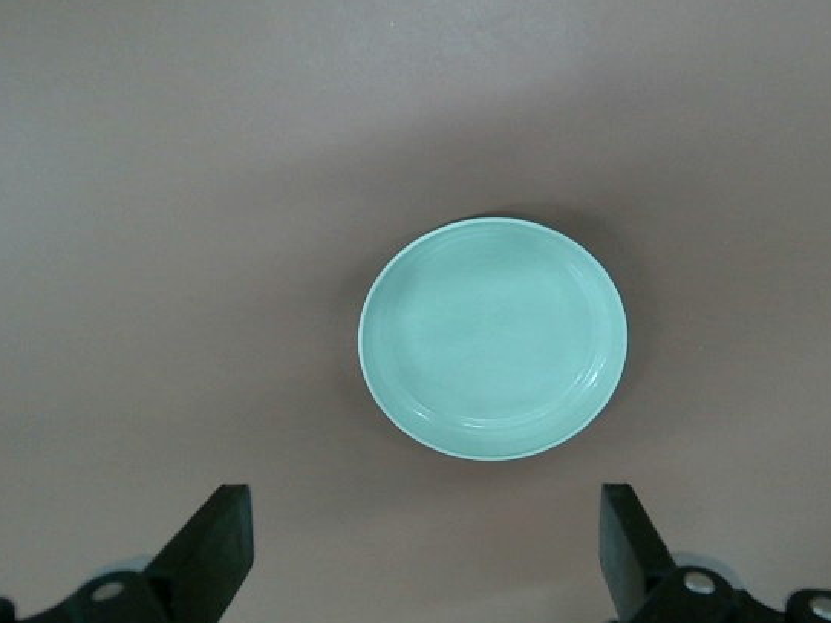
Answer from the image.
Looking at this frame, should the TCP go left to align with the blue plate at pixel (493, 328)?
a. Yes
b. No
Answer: b
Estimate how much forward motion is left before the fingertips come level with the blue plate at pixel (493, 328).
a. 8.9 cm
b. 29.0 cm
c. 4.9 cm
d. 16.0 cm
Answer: b
